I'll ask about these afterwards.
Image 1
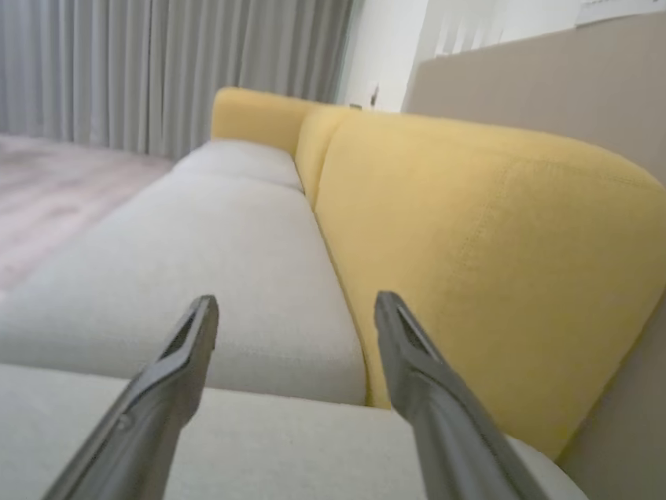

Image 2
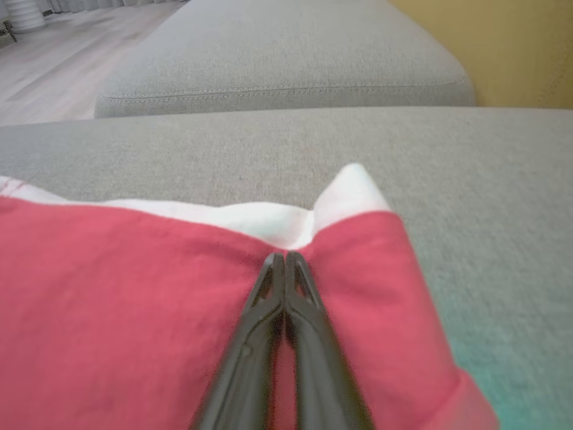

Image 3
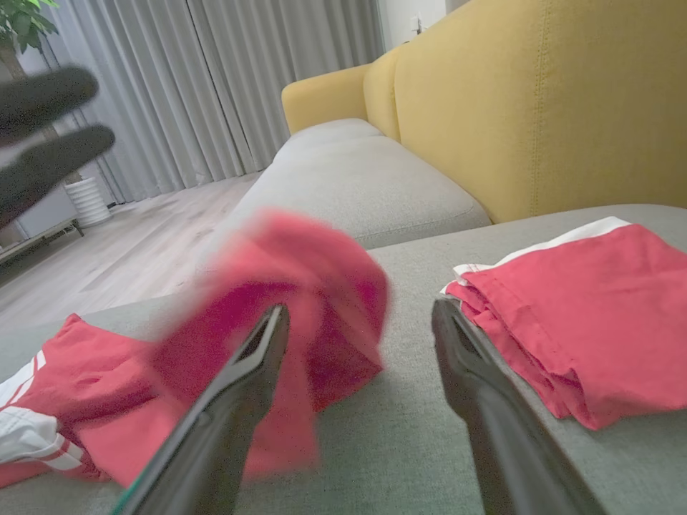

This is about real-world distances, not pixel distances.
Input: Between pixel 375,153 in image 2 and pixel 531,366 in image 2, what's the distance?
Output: Going straight from pixel 375,153 in image 2 to pixel 531,366 in image 2 covers 129mm.
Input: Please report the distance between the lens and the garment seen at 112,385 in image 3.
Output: Along the camera's viewing axis, the garment seen at 112,385 in image 3 is 248mm out.
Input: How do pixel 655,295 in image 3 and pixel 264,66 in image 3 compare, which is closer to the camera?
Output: Pixel 655,295 in image 3 and pixel 264,66 in image 3 differ in depth, and the closer of them is pixel 655,295 in image 3.
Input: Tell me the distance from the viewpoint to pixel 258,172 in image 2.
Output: The distance between the camera and pixel 258,172 in image 2 comes out to 167mm.
